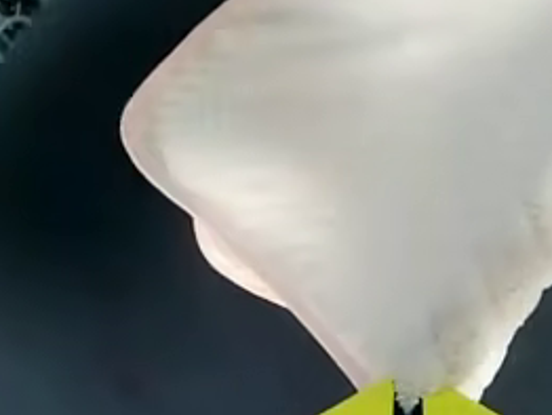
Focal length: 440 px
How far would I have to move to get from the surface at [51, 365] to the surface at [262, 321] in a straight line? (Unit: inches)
around 6.9 inches
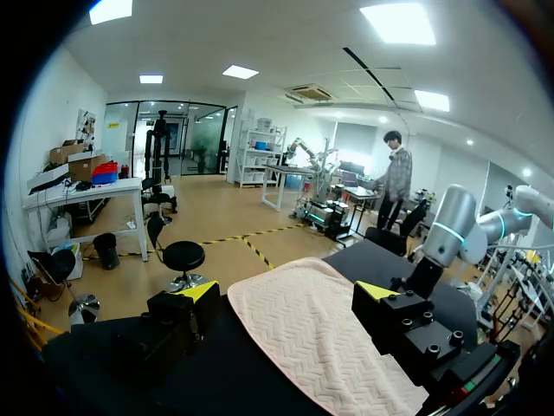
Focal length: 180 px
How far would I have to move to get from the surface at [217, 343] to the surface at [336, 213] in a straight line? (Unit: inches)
around 99.3 inches
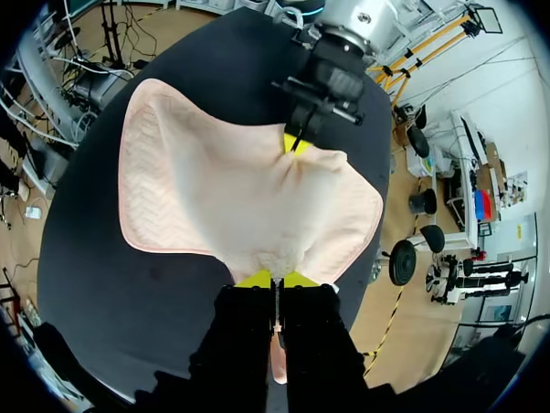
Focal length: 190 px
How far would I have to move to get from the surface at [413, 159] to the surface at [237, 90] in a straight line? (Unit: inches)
around 83.5 inches
